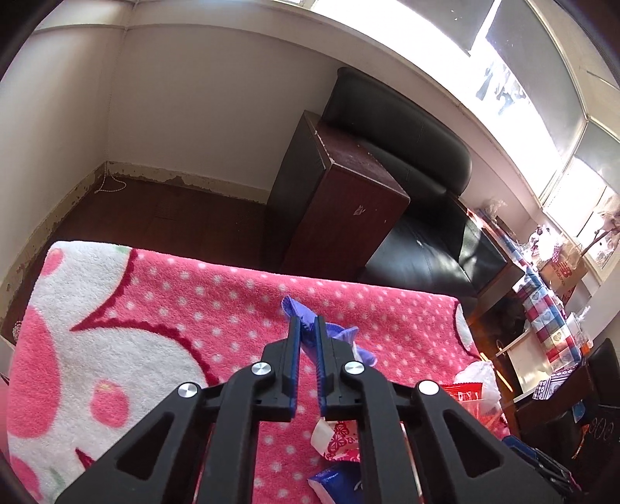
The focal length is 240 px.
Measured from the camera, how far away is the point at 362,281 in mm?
556

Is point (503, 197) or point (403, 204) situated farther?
point (503, 197)

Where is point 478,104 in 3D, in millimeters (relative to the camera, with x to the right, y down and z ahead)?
(987, -922, 888)

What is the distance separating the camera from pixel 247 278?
198 millimetres

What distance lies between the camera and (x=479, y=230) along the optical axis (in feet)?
2.510

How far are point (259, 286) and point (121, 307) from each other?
117 millimetres

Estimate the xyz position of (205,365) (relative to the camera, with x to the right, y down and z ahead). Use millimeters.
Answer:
(-72, 71, 146)

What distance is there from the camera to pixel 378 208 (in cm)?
44.3

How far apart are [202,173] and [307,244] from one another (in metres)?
0.891

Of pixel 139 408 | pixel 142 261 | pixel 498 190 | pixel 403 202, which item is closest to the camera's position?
pixel 139 408

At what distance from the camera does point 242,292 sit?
0.190m

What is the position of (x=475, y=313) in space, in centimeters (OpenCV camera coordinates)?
(68.3, 20.2, 79.2)

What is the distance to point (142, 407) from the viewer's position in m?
0.104

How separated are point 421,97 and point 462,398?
117.7cm

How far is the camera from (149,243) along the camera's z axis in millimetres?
764

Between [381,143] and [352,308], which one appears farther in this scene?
[381,143]

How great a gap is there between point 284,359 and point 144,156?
4.272 ft

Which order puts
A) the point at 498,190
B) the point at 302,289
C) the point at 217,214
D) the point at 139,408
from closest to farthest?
1. the point at 139,408
2. the point at 302,289
3. the point at 217,214
4. the point at 498,190

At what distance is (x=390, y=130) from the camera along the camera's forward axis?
816 millimetres

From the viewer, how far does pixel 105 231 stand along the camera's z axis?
0.694 m

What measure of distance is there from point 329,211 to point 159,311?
0.351 metres

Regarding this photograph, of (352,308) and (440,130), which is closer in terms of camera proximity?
(352,308)

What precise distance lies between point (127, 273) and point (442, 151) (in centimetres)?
117.3
